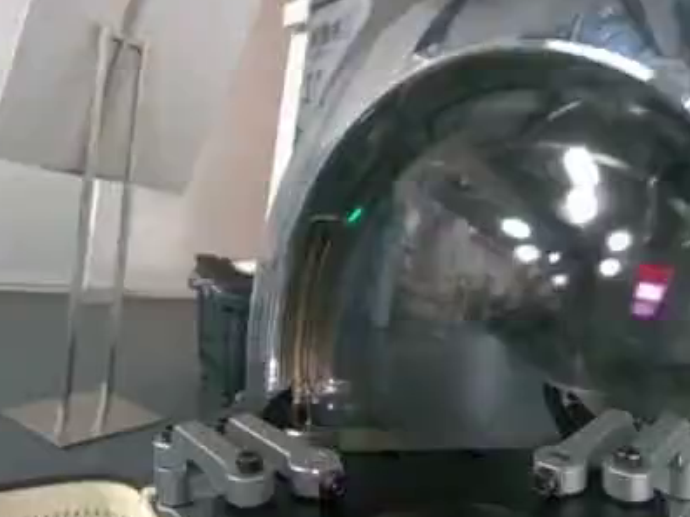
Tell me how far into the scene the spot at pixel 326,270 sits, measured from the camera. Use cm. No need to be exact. The camera is 53 cm from the spot at pixel 326,270.
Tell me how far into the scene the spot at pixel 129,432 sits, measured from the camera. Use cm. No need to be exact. The camera is 156 cm from the spot at pixel 129,432.
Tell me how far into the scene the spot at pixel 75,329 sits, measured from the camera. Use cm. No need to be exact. The camera is 154 cm from the spot at pixel 75,329.
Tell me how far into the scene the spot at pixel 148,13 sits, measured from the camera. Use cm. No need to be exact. The camera is 155 cm from the spot at pixel 148,13.
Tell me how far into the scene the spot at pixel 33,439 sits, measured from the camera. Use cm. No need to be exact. The camera is 145 cm from the spot at pixel 33,439.
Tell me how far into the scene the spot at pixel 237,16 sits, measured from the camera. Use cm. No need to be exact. The camera is 176 cm from the spot at pixel 237,16.
